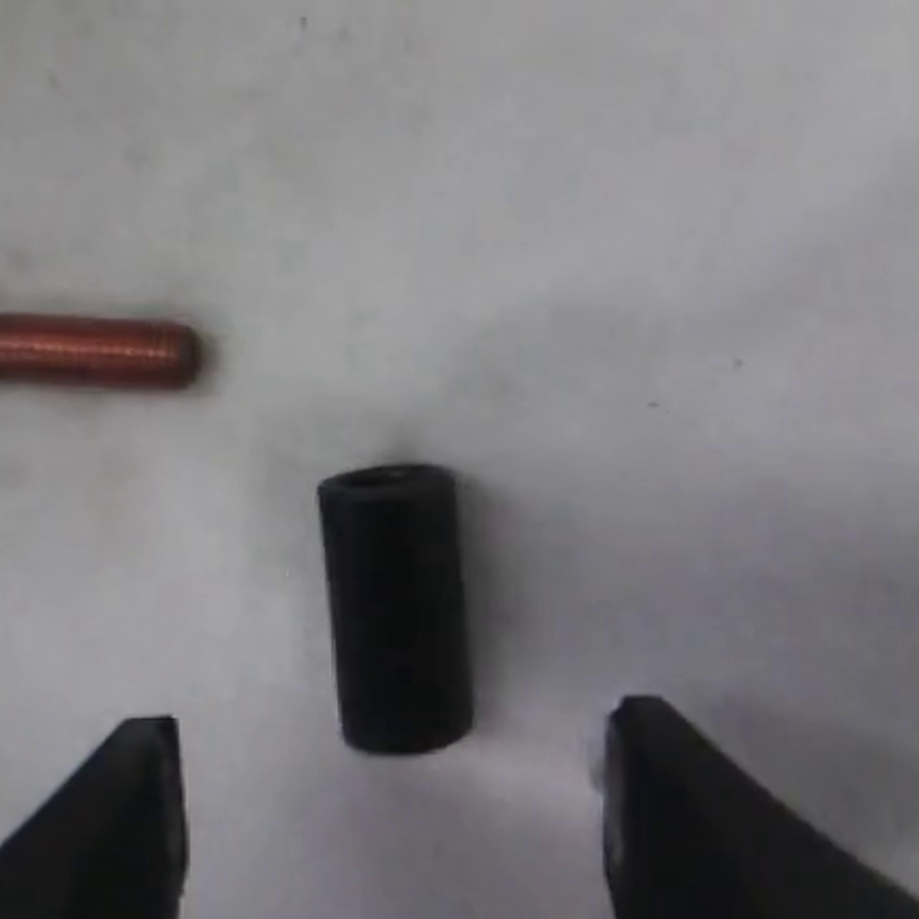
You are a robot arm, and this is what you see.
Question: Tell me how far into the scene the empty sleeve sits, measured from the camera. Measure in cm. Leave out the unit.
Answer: 12.6

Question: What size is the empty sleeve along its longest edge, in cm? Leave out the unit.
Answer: 3.6

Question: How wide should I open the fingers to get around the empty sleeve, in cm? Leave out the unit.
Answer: 1.7

